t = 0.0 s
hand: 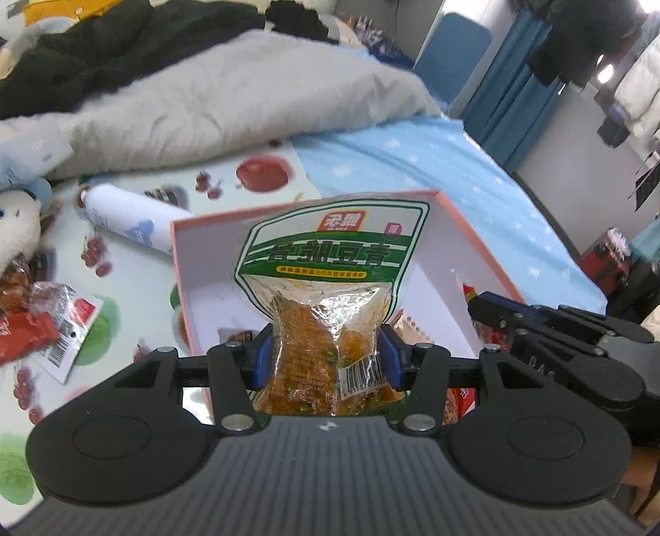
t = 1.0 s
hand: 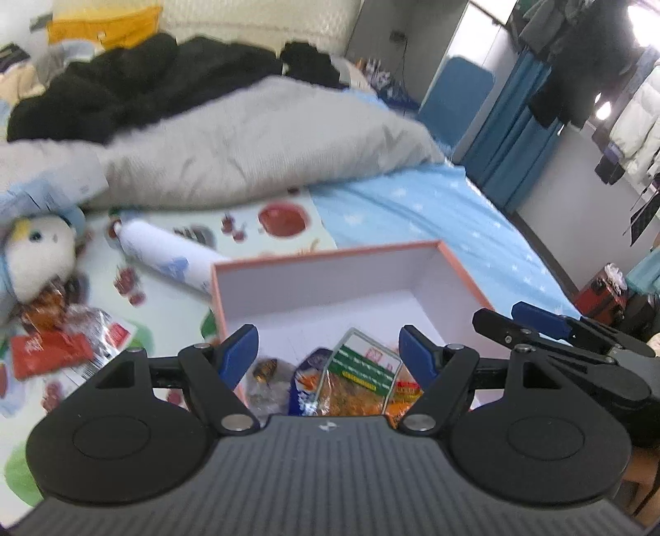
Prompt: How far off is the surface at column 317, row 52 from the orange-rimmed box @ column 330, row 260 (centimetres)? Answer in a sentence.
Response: As the crow flies, the orange-rimmed box @ column 330, row 260 to the surface at column 317, row 52 is 124.6 cm.

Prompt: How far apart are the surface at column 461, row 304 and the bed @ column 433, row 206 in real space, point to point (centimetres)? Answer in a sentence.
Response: The real-world distance between the surface at column 461, row 304 and the bed @ column 433, row 206 is approximately 37.7 cm.

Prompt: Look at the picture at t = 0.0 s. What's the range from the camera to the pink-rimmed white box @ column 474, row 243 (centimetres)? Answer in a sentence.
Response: The distance from the camera to the pink-rimmed white box @ column 474, row 243 comes out to 35.5 cm.

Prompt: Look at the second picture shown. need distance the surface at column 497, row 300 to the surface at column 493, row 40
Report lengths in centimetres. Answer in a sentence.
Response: The surface at column 497, row 300 and the surface at column 493, row 40 are 188.5 cm apart.

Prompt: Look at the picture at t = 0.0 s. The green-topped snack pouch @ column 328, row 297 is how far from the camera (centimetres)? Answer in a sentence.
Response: The range from the camera to the green-topped snack pouch @ column 328, row 297 is 15.4 cm.

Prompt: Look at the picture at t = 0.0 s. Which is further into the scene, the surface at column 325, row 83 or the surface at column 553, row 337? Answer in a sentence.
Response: Out of the surface at column 325, row 83 and the surface at column 553, row 337, the one further from the camera is the surface at column 325, row 83.

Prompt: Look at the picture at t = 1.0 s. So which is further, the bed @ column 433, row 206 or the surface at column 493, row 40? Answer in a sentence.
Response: Given the bed @ column 433, row 206 and the surface at column 493, row 40, the farther one from the lens is the surface at column 493, row 40.

